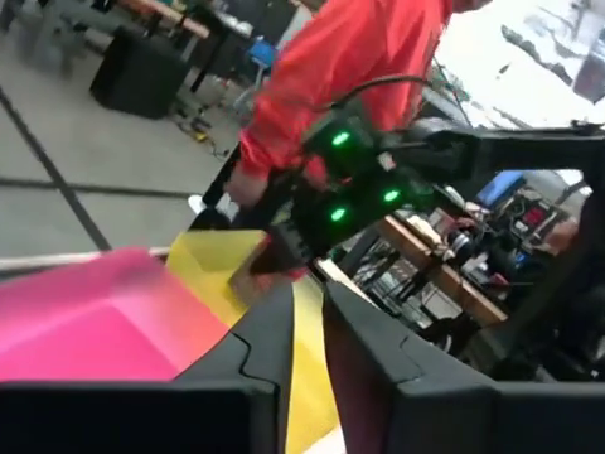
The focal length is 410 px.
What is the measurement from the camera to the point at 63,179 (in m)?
1.961

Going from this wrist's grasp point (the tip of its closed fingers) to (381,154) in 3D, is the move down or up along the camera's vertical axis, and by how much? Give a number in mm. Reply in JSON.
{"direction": "up", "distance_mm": 92}

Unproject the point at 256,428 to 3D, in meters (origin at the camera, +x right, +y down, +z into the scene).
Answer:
(-0.004, 0.018, 0.036)

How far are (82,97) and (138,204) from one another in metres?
1.217

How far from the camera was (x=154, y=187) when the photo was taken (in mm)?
2439

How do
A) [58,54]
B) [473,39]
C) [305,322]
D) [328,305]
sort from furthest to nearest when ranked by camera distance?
1. [473,39]
2. [58,54]
3. [305,322]
4. [328,305]

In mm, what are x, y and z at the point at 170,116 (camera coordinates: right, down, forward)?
(-1171, -979, 3552)

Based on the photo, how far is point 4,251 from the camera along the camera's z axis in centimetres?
141.9

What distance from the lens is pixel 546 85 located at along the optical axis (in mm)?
3632

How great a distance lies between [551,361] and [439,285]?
0.524 meters

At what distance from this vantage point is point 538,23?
3.538 meters

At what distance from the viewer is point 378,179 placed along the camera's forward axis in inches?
16.86

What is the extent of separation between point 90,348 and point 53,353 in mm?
30

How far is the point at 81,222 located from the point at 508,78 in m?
3.711

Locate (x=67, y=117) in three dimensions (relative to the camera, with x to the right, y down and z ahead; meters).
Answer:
(-1.478, -0.687, 2.460)

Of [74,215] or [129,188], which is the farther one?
[129,188]

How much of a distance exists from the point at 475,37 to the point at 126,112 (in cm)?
318.0

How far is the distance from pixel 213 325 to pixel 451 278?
1.295 m

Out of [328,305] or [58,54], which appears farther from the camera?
[58,54]

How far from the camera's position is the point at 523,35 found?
3622mm

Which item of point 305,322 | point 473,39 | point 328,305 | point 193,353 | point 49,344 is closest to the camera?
point 328,305

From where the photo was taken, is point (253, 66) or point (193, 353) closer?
point (193, 353)

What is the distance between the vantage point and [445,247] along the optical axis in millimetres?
1635

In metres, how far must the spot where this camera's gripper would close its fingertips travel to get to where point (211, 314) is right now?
0.278

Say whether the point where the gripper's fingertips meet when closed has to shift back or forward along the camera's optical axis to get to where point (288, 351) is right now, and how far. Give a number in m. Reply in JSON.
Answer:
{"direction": "back", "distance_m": 0.040}

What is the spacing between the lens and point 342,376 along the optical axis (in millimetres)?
88

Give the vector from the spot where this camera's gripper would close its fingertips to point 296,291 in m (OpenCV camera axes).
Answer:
(-0.011, 0.071, 0.464)
